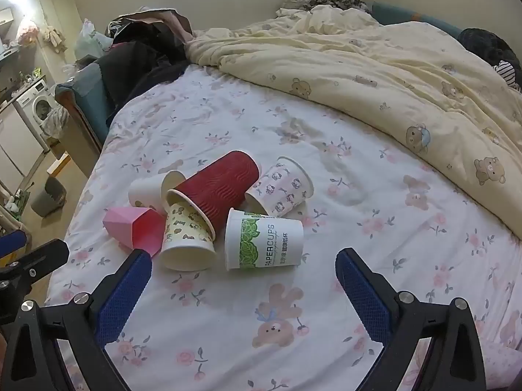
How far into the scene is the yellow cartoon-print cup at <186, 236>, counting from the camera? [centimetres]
24.0 centimetres

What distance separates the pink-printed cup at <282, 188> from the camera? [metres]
0.274 metres

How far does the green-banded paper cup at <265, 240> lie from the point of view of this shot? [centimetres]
22.7 centimetres

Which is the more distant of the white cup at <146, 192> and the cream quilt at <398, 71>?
the cream quilt

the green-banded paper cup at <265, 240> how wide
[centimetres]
5.8 centimetres

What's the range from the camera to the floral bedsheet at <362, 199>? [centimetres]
29.3 centimetres

